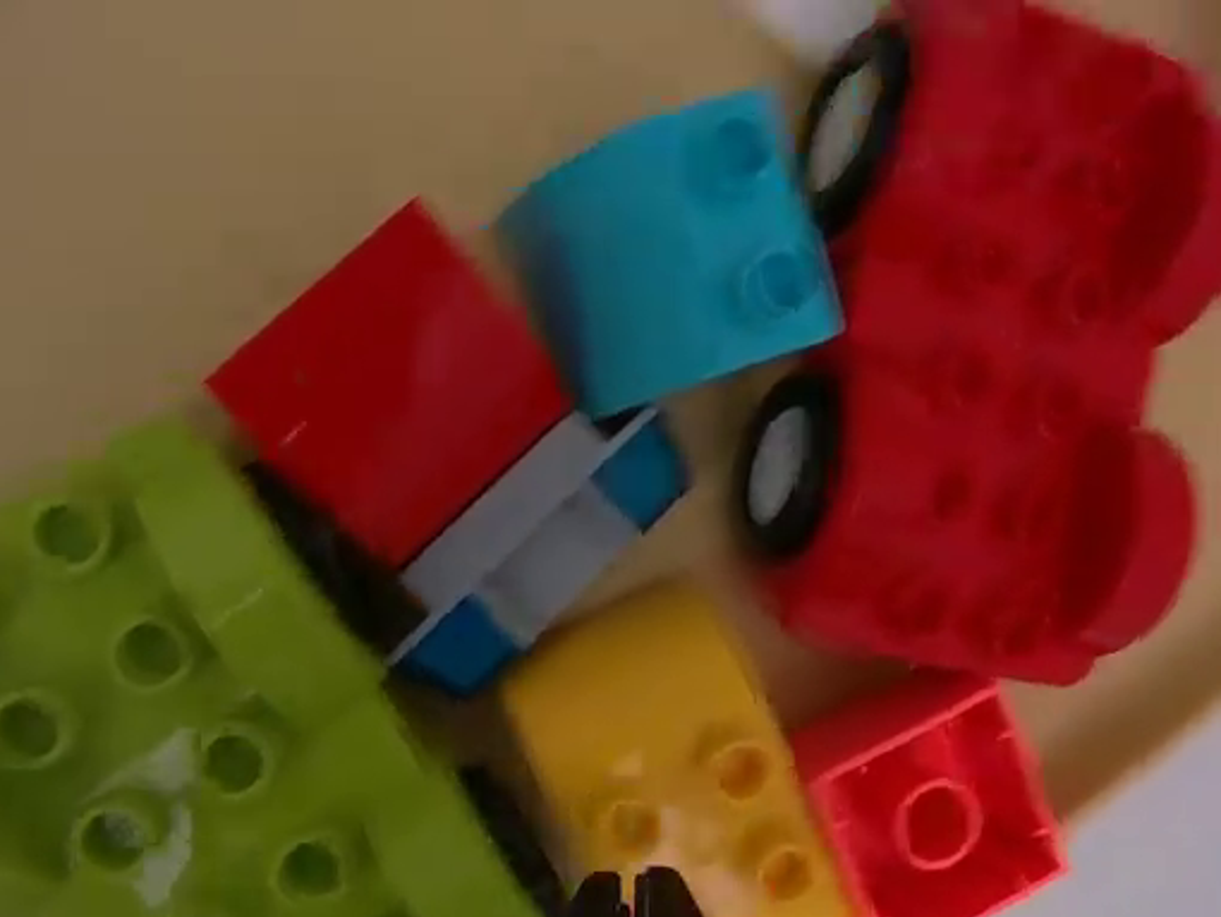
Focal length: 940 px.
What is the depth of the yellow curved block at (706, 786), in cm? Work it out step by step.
True size ~ 3.2 cm
Edges: (570, 848), (786, 750)
Apparent size = sqrt((786 - 570)**2 + (848 - 750)**2) = 237 px
Distance from the camera = focal length * true size / apparent size = 940 * 3.2 / 237 = 12.7 cm
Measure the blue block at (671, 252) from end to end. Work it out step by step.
True size ~ 4.0 cm
Edges: (530, 303), (805, 205)
Apparent size = sqrt((805 - 530)**2 + (303 - 205)**2) = 292 px
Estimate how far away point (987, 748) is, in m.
0.137
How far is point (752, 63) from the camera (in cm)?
14.3
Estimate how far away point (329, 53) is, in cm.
13.0
